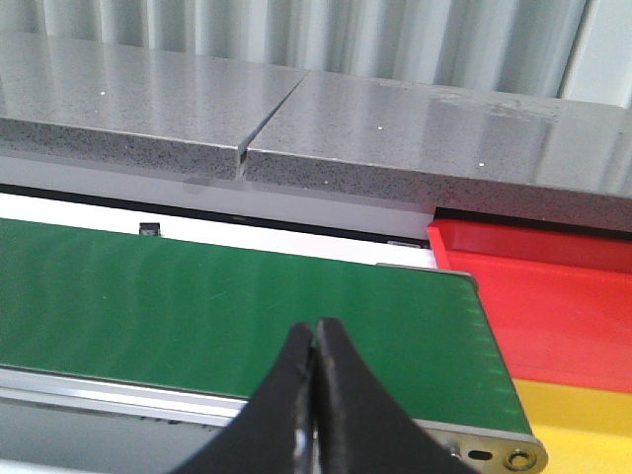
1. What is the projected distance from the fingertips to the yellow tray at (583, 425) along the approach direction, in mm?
approx. 170 millimeters
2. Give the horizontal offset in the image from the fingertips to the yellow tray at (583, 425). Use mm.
181 millimeters right
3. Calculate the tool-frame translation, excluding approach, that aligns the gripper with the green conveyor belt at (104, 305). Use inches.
5 inches left / 3 inches down
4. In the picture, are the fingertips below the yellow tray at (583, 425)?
no
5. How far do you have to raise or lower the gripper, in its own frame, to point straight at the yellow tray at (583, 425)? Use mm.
175 millimeters down
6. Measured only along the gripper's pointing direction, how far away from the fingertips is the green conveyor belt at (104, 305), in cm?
approx. 17 centimeters
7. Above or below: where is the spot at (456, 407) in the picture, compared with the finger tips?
below
